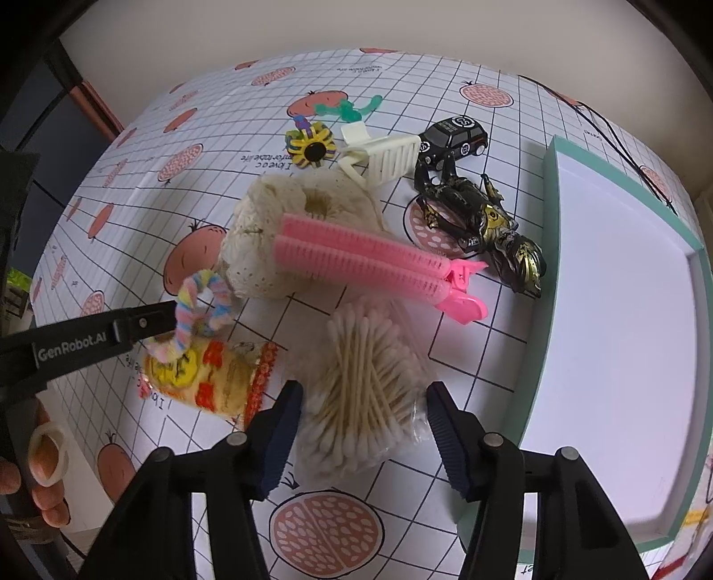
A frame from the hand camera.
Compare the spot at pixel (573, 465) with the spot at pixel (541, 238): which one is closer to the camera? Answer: The spot at pixel (573, 465), I think.
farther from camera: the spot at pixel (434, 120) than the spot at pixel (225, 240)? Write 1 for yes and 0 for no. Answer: 1
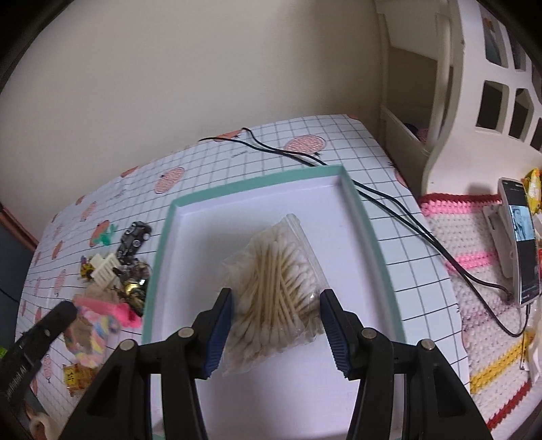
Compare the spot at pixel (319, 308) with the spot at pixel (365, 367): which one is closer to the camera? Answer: The spot at pixel (365, 367), I think.
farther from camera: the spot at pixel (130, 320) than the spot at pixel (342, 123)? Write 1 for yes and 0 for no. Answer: 0
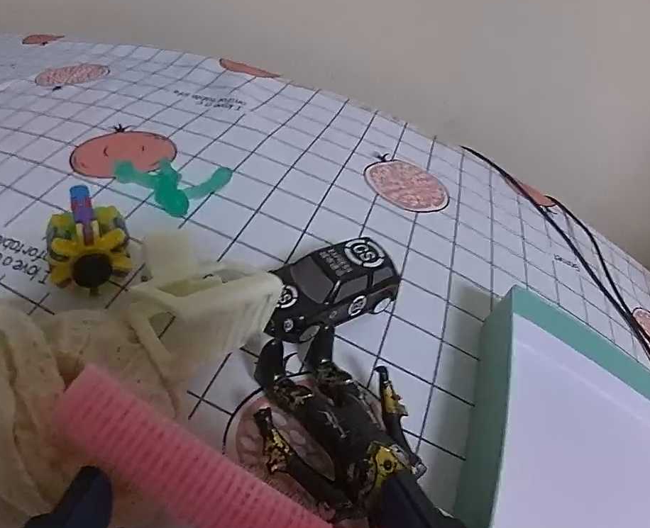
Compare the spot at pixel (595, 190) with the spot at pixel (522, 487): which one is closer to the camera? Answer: The spot at pixel (522, 487), I think.
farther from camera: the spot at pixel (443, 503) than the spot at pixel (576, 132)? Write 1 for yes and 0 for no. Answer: 0
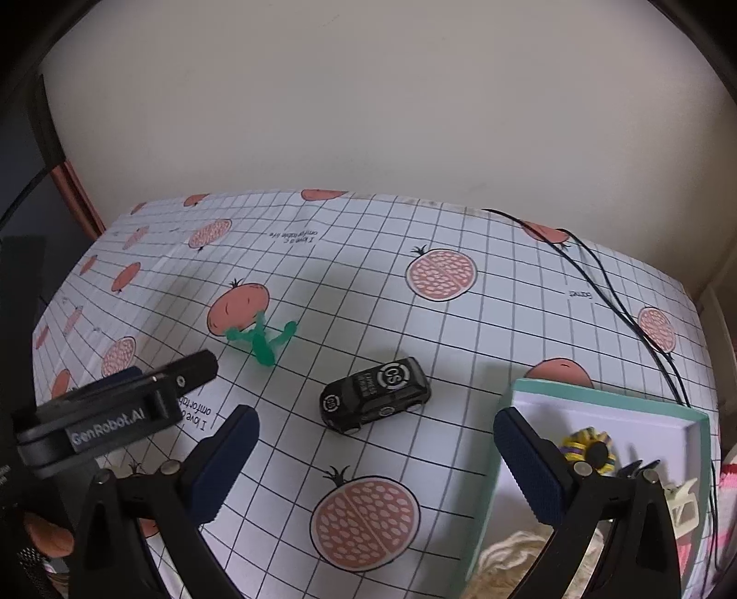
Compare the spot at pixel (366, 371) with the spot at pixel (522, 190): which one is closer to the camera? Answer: The spot at pixel (366, 371), I think.
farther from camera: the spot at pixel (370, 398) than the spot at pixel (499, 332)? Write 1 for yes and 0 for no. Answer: 0
